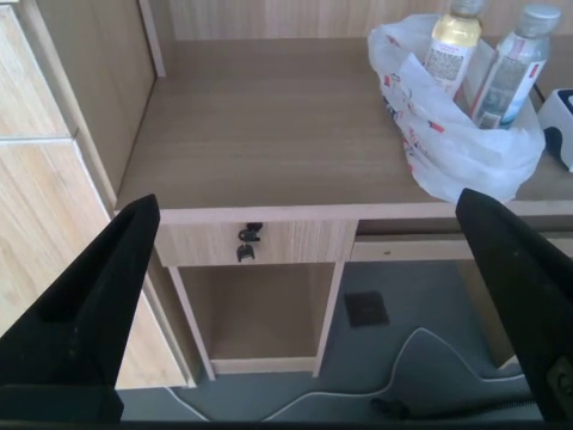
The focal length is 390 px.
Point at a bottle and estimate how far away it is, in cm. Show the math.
Pixel: (523, 49)
Edges: (495, 58), (536, 76)
Size in the image = √((536 - 495)² + (76 - 58)²) = 45 px
Physical size ≈ 5.2 cm
Distance = focal length · physical size / size in the image = 390 · 5.2 / 45 = 45.1 cm
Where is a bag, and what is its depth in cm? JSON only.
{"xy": [462, 155], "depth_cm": 45.0}
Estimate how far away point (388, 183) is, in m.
0.52
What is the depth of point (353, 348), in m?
1.11
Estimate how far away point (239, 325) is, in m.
1.06
